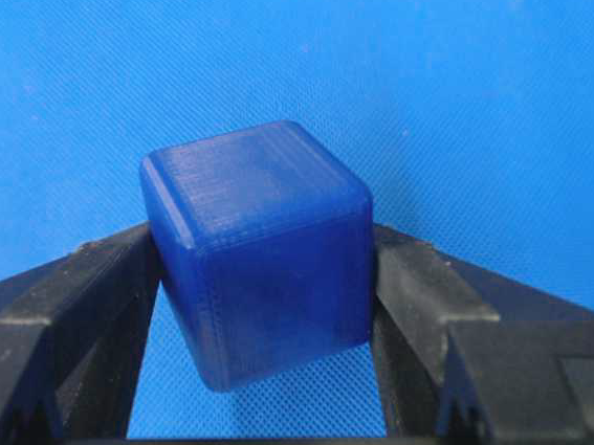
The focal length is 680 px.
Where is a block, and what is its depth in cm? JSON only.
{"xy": [259, 251], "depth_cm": 11.7}
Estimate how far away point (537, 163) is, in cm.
19.1
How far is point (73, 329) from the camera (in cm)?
10.1
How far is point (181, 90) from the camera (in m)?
0.20
